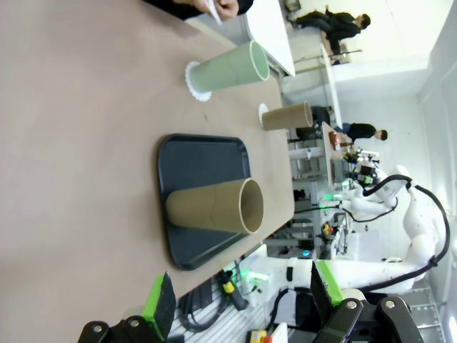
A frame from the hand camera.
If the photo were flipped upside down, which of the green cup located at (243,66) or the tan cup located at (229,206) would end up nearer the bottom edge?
the green cup

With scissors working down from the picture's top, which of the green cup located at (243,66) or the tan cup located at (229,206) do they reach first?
the green cup

